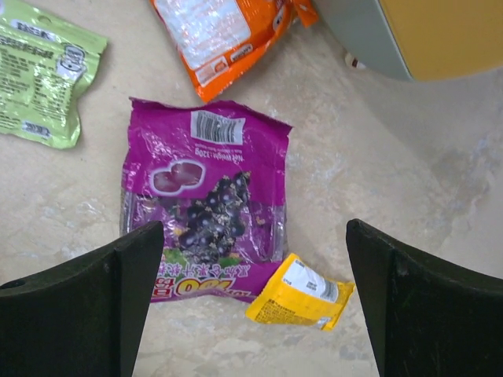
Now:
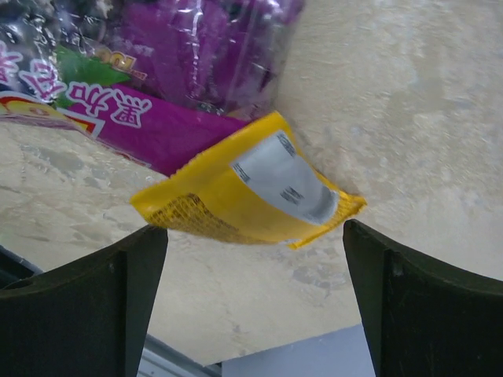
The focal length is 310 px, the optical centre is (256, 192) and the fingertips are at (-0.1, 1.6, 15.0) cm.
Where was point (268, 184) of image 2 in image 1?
[299, 283]
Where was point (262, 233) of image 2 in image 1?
[306, 312]
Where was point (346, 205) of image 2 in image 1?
[343, 288]
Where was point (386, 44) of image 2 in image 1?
[321, 209]
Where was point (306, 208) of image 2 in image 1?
[320, 291]
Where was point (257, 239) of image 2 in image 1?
[305, 319]
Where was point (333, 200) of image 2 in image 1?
[334, 286]
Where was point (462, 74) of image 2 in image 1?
[360, 207]
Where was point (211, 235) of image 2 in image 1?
[284, 320]
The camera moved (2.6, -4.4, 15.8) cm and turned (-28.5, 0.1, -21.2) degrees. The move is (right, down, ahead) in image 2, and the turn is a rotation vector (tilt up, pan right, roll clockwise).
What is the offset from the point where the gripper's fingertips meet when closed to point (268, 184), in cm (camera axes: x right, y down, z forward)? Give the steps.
Match in image 1: (299, 283)
Lens distortion: small
With the camera's turn undone = (299, 283) rotated by (28.5, -0.1, 21.2) degrees = (291, 138)
Parallax in y = 138 - 184 = -46 px
Pixels from centre = 138 - 192 = -54 px
Depth = (focal length * move down - pixels from centre * move ahead) / parallax = (310 * (-4.4) - (-54) * 15.8) / (-46) = (-1364 - (-853.2)) / (-46) = -510.8 / (-46) = 11.1 cm
Right of the camera = (x - centre x) * depth / focal length = (268 - 256) * 11.1 / 310 = 0.4 cm
Down from the camera = (y - centre y) * depth / focal length = (184 - 192) * 11.1 / 310 = -0.3 cm
From the fingertips = (right, down, depth) - fingertips = (0.4, -0.3, 11.1) - (-0.1, 1.6, 15.0) = (0.5, -1.9, -3.9) cm
Between the fingers? no
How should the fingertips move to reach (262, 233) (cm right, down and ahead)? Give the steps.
Match in image 1: (306, 312)
Lens distortion: small
With the camera's turn undone = (306, 312) rotated by (28.5, -0.1, 21.2) degrees = (286, 164)
Parallax in y = 164 - 233 = -69 px
Pixels from centre = 164 - 192 = -28 px
Depth = (focal length * move down - pixels from centre * move ahead) / parallax = (310 * (-4.4) - (-28) * 15.8) / (-69) = (-1364 - (-442.4)) / (-69) = -921.6 / (-69) = 13.4 cm
Right of the camera = (x - centre x) * depth / focal length = (262 - 256) * 13.4 / 310 = 0.3 cm
Down from the camera = (y - centre y) * depth / focal length = (233 - 192) * 13.4 / 310 = 1.8 cm
From the fingertips = (right, down, depth) - fingertips = (0.3, 1.8, 13.4) - (-0.1, 1.6, 15.0) = (0.4, 0.2, -1.6) cm
Between the fingers? maybe
